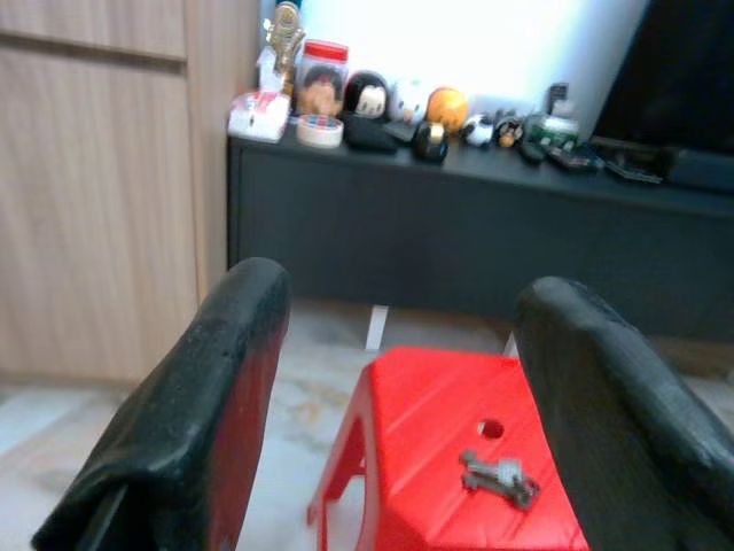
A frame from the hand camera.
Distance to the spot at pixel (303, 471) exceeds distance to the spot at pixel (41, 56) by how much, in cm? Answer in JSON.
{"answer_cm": 32.3}
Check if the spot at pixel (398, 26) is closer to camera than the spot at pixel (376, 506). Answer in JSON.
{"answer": false}
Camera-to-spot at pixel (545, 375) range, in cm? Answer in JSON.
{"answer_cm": 9.0}
